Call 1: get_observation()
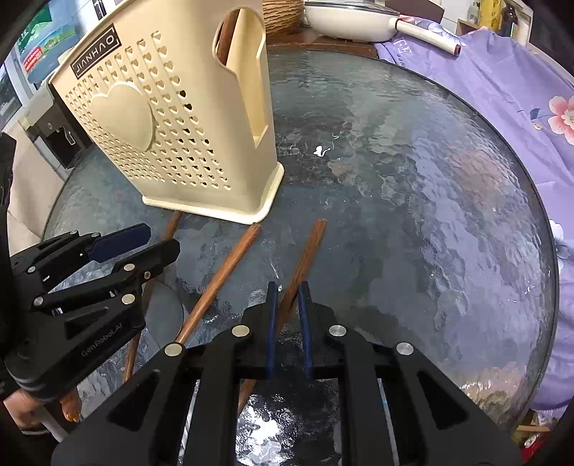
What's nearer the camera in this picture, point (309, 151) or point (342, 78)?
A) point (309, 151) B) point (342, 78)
A) point (309, 151)
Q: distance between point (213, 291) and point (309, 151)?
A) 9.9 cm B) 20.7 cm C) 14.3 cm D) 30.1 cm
C) 14.3 cm
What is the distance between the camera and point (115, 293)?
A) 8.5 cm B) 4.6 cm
A) 8.5 cm
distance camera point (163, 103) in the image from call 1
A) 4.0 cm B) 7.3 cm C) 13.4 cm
B) 7.3 cm
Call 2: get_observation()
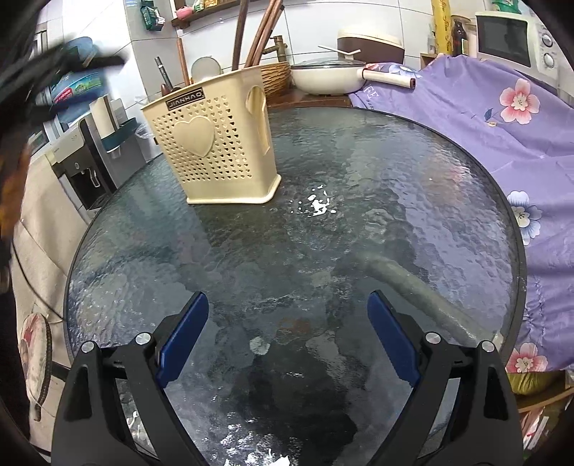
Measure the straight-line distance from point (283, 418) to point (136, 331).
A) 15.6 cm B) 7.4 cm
A) 15.6 cm
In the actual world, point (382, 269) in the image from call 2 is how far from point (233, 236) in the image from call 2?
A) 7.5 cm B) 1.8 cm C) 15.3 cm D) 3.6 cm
C) 15.3 cm
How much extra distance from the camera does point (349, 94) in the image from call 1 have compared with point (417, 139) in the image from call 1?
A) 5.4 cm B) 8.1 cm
A) 5.4 cm
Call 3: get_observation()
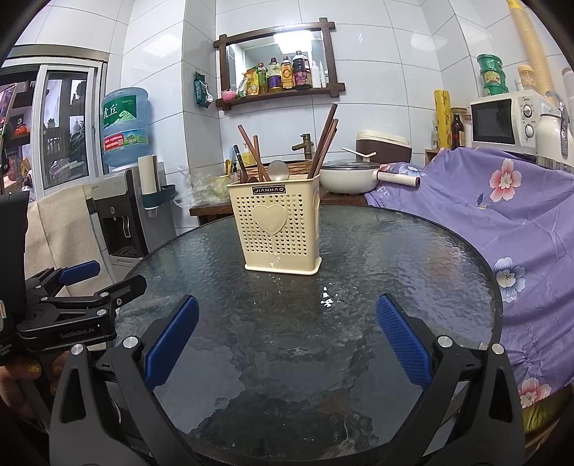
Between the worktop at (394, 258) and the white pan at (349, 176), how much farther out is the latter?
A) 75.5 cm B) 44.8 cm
B) 44.8 cm
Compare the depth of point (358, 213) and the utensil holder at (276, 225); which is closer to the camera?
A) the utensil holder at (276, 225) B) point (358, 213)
A) the utensil holder at (276, 225)
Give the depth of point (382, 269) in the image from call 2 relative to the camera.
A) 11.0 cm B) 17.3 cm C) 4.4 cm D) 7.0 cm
B) 17.3 cm
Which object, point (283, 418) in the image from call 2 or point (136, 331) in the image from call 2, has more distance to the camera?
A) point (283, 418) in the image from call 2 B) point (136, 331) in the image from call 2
B) point (136, 331) in the image from call 2
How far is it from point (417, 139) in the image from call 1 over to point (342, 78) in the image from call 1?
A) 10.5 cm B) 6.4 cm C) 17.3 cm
C) 17.3 cm
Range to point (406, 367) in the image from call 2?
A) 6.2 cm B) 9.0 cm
A) 6.2 cm
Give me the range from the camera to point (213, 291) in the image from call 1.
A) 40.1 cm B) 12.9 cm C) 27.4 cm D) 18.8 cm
B) 12.9 cm
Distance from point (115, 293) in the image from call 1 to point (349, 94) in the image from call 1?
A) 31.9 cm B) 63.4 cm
A) 31.9 cm
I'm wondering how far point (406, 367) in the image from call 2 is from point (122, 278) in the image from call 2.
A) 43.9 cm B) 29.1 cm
B) 29.1 cm
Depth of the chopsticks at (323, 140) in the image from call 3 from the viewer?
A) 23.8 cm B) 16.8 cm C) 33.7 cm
C) 33.7 cm
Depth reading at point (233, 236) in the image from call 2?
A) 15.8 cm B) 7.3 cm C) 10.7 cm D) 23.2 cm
D) 23.2 cm
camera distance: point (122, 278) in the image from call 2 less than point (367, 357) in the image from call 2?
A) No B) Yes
A) No
